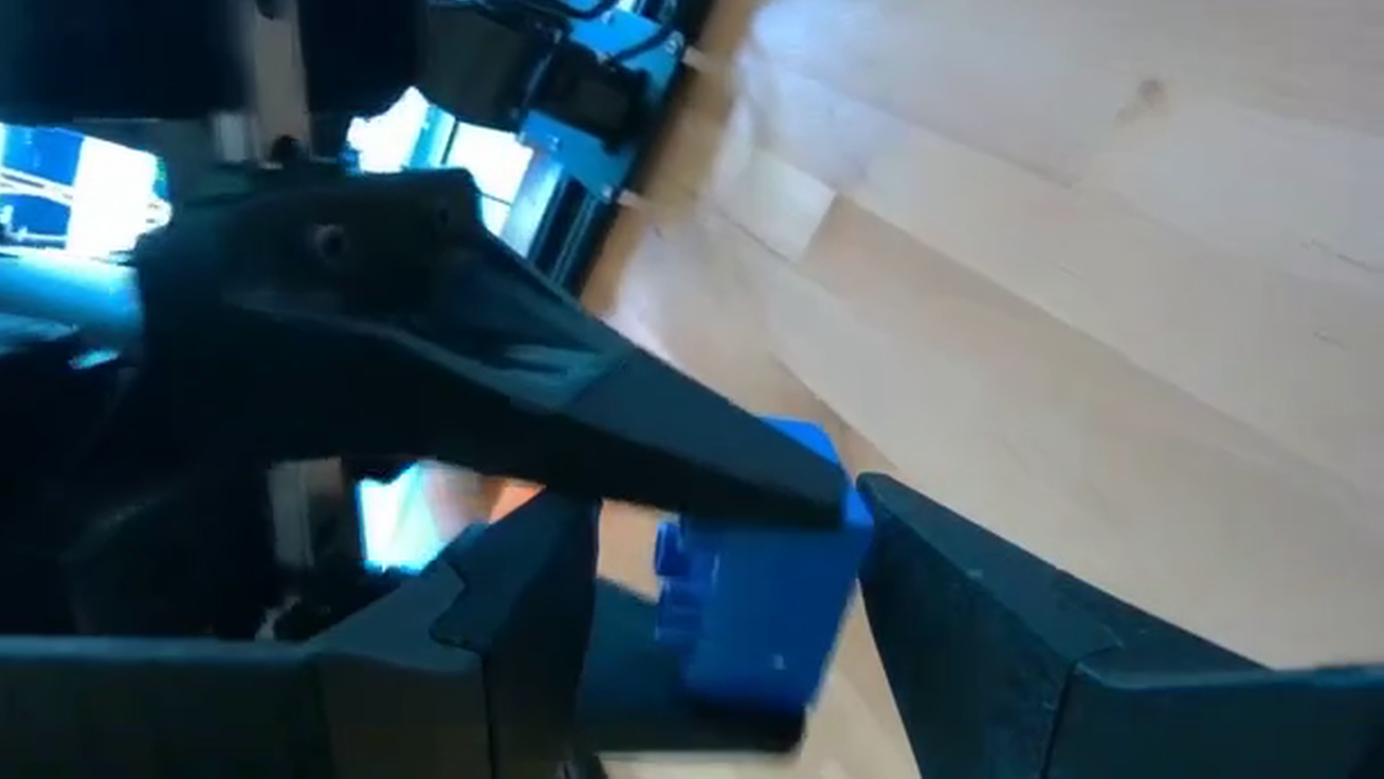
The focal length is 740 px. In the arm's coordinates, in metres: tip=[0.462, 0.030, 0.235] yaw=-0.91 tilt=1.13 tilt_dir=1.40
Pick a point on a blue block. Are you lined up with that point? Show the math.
Blue block: pixel (759, 586)
Going straight down, the gripper lands at: (1294, 590)
Error right in the picture ≈ 0.001 m
Error up in the picture ≈ -0.012 m
Picture right, in the arm's axes = (cos(yaw), sin(yaw)) = (cos(-0.91), sin(-0.91)) = (0.614, -0.790)
Picture up, in the arm's axes = (-sin(yaw), cos(yaw)) = (0.790, 0.614)
Move = error right * picture right + error up * picture up = 0.001 * (0.614, -0.790) + (-0.012) * (0.790, 0.614) = (-0.009, -0.008) m
New position = tip + move = (0.462, 0.030) + (-0.009, -0.008) = (0.453, 0.022) m
Length of the move = sqrt((-0.009)^2 + (-0.008)^2) = 0.012 m
Lined up (within 0.02 m)? 0.012 < 0.02, so yes
